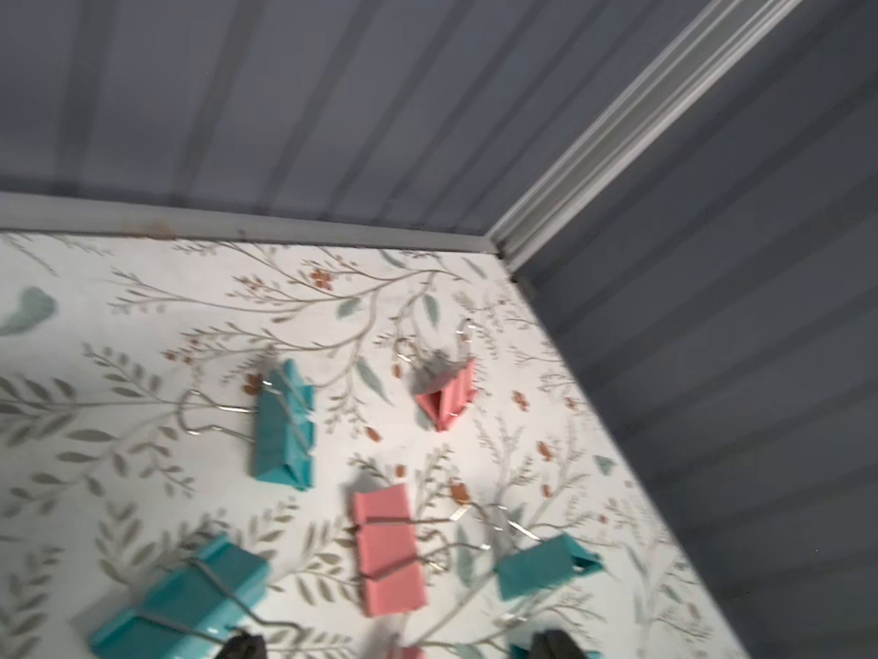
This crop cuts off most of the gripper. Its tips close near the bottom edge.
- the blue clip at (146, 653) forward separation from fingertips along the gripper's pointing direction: 1.1 in
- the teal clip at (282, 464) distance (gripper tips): 4.4 in
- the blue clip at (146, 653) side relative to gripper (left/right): left
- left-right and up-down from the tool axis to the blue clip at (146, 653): left: 2.8 in; down: 1.5 in
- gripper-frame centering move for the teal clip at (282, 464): left: 1.8 in; down: 1.1 in
